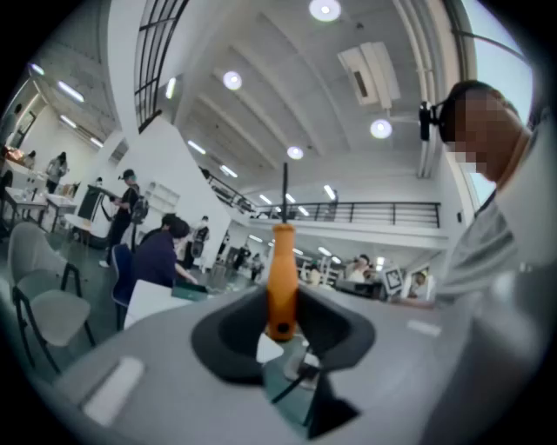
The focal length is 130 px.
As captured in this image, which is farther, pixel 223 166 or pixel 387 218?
pixel 223 166

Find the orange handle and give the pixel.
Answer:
[281,279]

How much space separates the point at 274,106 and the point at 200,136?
16.071 ft

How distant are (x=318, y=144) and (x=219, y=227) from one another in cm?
514.8

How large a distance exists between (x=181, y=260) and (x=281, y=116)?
618.3cm

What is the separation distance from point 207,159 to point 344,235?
892.4 cm

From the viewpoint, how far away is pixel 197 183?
3577mm

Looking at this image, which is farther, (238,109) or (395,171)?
(238,109)

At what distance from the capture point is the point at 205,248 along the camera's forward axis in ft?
12.859

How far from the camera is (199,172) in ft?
11.812

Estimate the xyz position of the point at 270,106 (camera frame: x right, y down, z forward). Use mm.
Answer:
(-355, -4500, 4064)

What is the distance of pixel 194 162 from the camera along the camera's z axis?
3.429 meters

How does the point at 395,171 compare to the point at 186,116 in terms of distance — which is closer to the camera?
the point at 395,171

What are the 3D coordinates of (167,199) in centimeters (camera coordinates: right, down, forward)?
(-308.4, -64.0, 293.7)

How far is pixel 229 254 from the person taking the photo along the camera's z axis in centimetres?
697.2

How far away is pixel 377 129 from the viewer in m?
2.415

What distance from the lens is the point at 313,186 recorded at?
6809 millimetres

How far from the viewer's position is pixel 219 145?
6.612m
